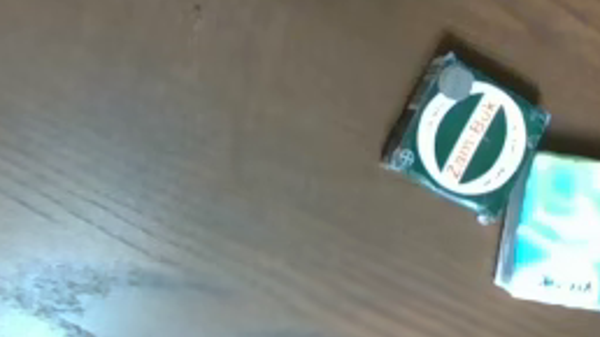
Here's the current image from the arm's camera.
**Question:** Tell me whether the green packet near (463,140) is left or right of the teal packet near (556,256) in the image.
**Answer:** left

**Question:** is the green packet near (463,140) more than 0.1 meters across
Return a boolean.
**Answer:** false

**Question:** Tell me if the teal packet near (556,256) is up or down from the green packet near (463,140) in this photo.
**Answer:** down

